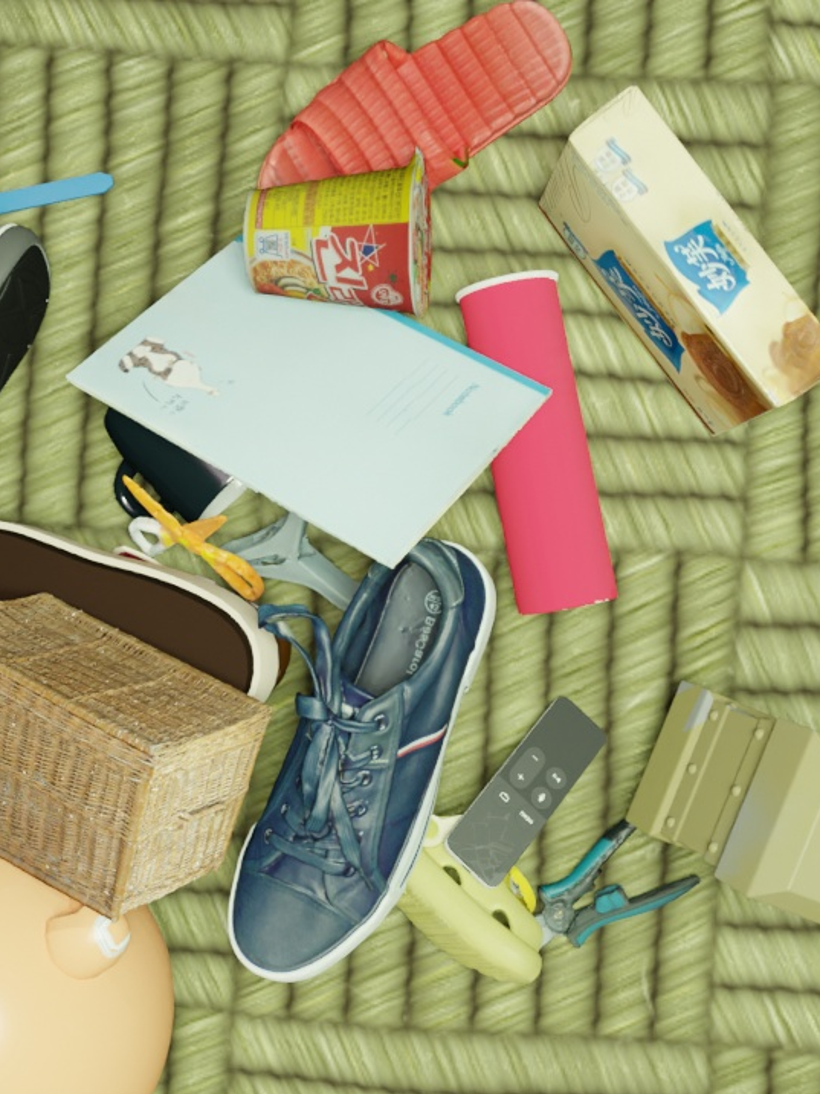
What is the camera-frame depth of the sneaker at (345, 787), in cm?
84.3
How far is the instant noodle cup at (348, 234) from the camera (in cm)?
90.5
